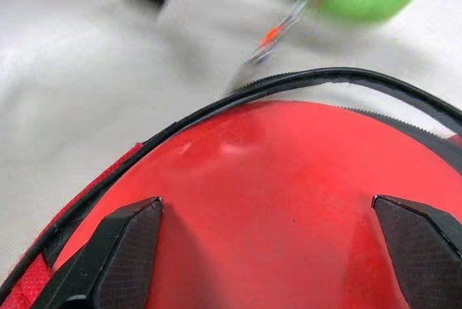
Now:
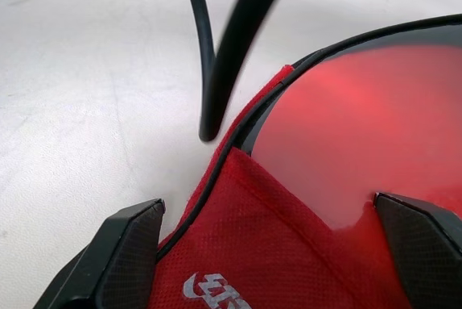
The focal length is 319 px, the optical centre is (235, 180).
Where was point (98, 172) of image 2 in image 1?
out of view
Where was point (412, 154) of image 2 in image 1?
[232, 286]
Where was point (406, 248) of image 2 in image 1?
on the gripper
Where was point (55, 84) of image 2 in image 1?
out of view
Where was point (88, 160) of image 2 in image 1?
out of view
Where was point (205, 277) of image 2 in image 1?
out of view
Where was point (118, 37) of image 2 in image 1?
out of view
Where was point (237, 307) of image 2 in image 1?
out of view
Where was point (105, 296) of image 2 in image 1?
on the gripper
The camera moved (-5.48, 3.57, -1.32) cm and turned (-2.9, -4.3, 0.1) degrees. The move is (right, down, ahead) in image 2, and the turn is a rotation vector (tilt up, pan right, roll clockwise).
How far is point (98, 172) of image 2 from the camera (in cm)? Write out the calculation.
In image 1: out of view, so can't triangulate
Estimated depth ~ 12.7 cm
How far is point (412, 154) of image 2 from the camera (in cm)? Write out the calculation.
In image 1: (232, 286)
Lens distortion: small
With the camera's turn undone = (232, 286) rotated by (2.9, 4.3, -0.1) degrees = (256, 269)
Shift in x = 256 - 412 = -156 px
Pixels from centre = 256 - 235 = 21 px
Depth = (focal length * move right - pixels from centre * move ahead) / shift = (319 * (-5.48) - 21 * (-1.32)) / (-156) = (-1748.12 - (-27.72)) / (-156) = -1720.4 / (-156) = 11.0 cm
